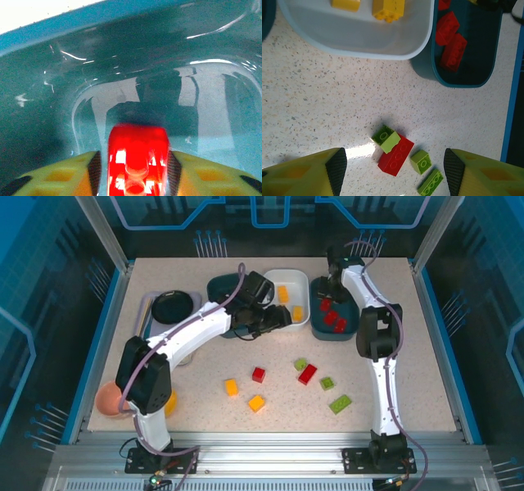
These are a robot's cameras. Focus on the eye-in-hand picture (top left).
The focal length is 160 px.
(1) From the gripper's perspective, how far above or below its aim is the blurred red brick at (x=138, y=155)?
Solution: up: 0.9 cm
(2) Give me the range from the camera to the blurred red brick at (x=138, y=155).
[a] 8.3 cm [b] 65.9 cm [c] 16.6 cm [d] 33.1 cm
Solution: [a] 8.3 cm
